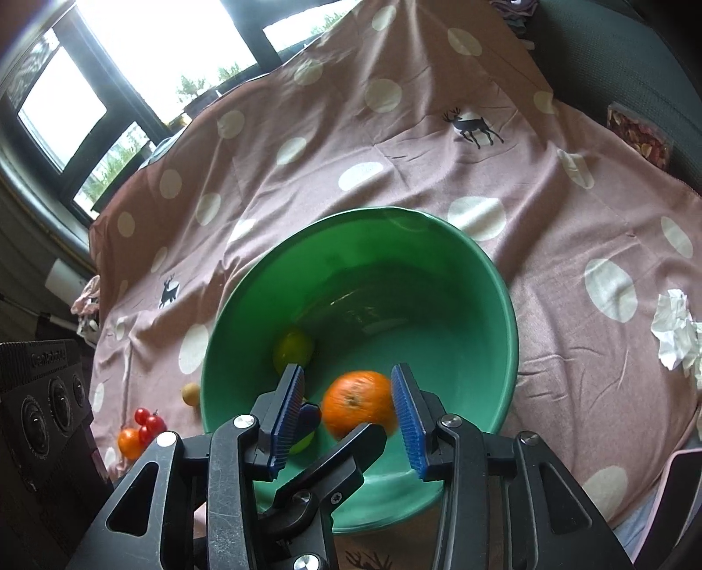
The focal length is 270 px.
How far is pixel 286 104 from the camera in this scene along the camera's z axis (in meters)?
0.43

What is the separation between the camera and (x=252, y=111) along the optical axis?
446mm

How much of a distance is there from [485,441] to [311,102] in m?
0.57

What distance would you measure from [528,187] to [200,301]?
17.55 inches

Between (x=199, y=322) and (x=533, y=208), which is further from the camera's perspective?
(x=199, y=322)

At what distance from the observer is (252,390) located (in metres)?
0.21

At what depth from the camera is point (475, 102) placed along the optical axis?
12.51 inches

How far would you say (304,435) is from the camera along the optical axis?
5.35 inches

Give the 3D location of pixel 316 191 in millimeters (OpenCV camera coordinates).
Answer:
(-49, -164, 380)

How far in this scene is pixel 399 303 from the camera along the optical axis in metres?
0.22

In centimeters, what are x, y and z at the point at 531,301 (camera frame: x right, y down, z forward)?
(15.1, 0.1, 18.8)

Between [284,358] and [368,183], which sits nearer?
[284,358]

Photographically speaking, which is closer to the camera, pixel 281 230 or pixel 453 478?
pixel 453 478

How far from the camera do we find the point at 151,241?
54.1 centimetres

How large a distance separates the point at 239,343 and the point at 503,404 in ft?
0.64

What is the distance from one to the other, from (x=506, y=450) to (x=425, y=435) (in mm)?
29

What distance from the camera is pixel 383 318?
0.743ft
